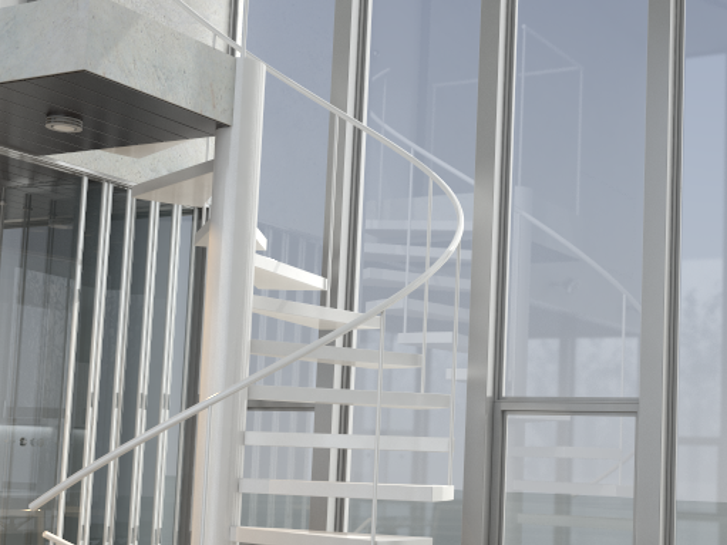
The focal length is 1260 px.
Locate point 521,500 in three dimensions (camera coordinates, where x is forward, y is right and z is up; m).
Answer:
(6.08, 0.77, -1.11)

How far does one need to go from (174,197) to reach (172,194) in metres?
0.07

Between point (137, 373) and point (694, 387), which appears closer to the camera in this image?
point (694, 387)

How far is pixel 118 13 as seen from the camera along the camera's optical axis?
5011mm

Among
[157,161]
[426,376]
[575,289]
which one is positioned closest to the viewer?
[575,289]

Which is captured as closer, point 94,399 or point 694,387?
point 694,387

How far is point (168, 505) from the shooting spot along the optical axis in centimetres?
707

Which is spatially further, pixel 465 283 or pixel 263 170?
pixel 263 170

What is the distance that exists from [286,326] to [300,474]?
82cm

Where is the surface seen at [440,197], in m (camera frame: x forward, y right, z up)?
(6.60, 0.40, 0.39)

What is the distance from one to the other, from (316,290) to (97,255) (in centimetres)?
115

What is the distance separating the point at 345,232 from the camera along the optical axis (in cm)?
681

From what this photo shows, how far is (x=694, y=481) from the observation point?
5610mm

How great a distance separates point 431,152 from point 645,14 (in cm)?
132

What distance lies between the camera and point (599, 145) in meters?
6.13

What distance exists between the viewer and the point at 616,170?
6.06 m

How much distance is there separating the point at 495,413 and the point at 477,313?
1.65ft

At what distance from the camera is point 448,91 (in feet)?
21.9

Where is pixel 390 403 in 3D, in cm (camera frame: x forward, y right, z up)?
(559, 12, -58)

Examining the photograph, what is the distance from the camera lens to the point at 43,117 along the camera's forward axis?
558cm

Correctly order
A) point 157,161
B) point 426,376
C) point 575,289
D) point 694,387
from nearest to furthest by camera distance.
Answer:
point 694,387, point 575,289, point 426,376, point 157,161

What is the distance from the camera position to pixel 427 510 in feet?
20.9

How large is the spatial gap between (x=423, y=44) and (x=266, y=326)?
177 centimetres
